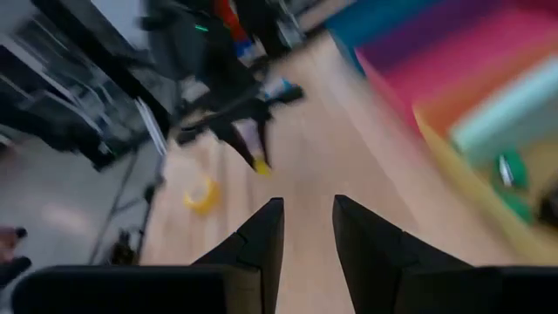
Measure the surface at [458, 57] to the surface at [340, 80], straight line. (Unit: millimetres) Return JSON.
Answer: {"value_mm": 186}
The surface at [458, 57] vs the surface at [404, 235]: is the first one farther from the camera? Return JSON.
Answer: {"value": true}
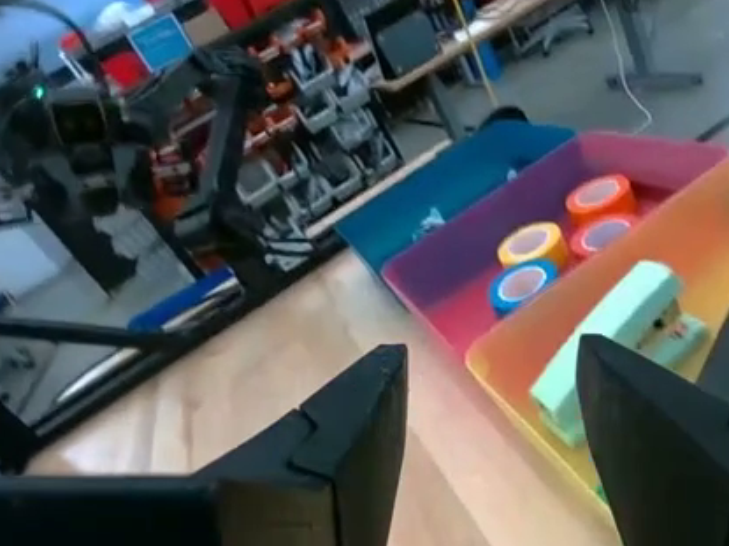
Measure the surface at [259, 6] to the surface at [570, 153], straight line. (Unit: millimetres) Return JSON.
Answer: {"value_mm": 1992}
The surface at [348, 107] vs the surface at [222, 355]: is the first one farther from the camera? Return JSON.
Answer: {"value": true}
